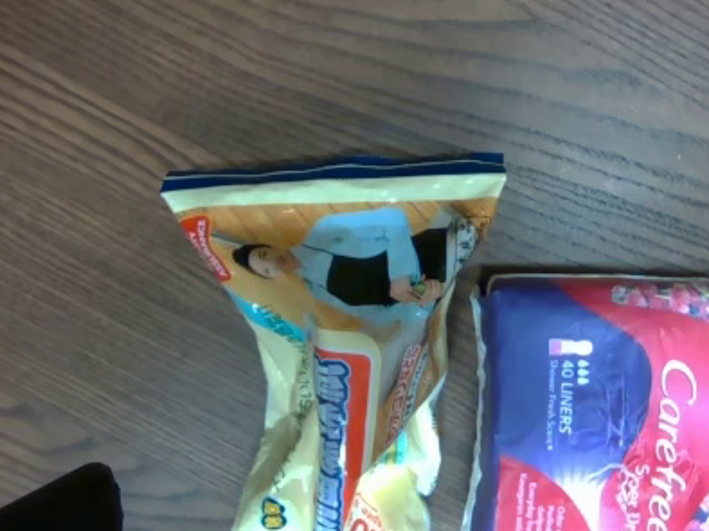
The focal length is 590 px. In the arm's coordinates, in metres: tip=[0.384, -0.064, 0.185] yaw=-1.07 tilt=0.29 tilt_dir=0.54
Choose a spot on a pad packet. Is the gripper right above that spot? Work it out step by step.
Pad packet: at (634, 364)
Where the gripper would land: (418, 334)
Error right in the picture ≈ 0.084 m
Error up in the picture ≈ -0.014 m
Picture right, in the arm's axes = (cos(yaw), sin(yaw)) = (cos(-1.07), sin(-1.07)) = (0.480, -0.877)
Picture up, in the arm's axes = (-sin(yaw), cos(yaw)) = (0.877, 0.480)
Move = error right · picture right + error up · picture up = 0.084 · (0.480, -0.877) + (-0.014) · (0.877, 0.480) = (0.028, -0.080) m
Goal = tip + move = (0.384, -0.064) + (0.028, -0.080) = (0.412, -0.144) m
Length of the move = √(0.028² + (-0.080)²) = 0.085 m
Lined up (within 0.02 m)? 0.085 ≥ 0.02, so no
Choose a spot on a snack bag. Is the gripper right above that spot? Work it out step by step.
Snack bag: at (333, 240)
Where the gripper would land: (418, 334)
Error right in the picture ≈ -0.032 m
Error up in the picture ≈ 0.033 m
Picture right, in the arm's axes = (cos(yaw), sin(yaw)) = (cos(-1.07), sin(-1.07)) = (0.480, -0.877)
Picture up, in the arm's axes = (-sin(yaw), cos(yaw)) = (0.877, 0.480)
Move = error right · picture right + error up · picture up = -0.032 · (0.480, -0.877) + 0.033 · (0.877, 0.480) = (0.014, 0.044) m
Goal = tip + move = (0.384, -0.064) + (0.014, 0.044) = (0.398, -0.020) m
Length of the move = √(0.014² + 0.044²) = 0.046 m
Lined up (within 0.02 m)? 0.046 ≥ 0.02, so no
